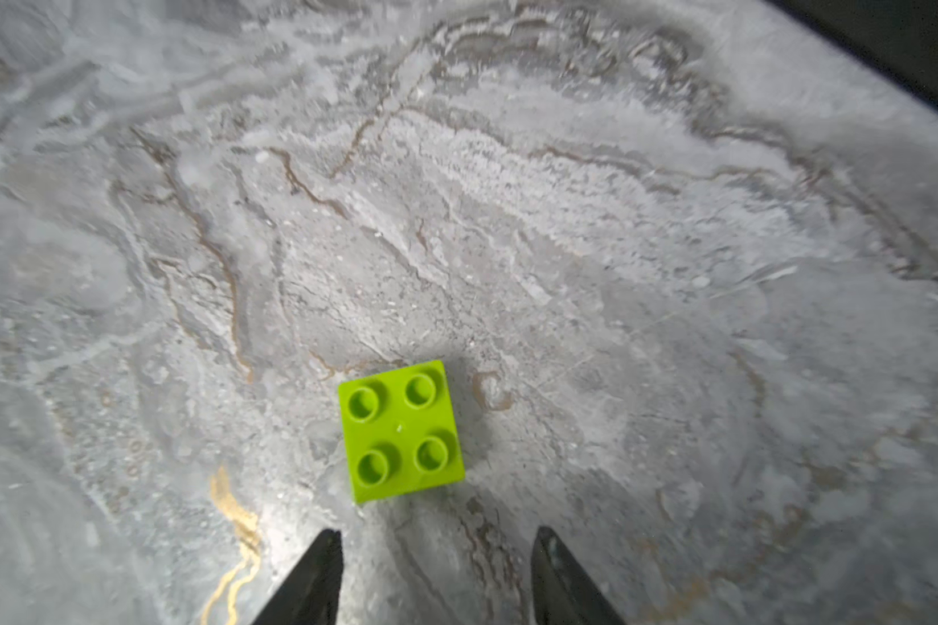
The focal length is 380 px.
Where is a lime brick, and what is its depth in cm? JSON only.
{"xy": [400, 432], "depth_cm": 10.4}
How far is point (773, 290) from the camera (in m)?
0.124
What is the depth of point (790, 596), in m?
0.105
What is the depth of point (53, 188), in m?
0.152
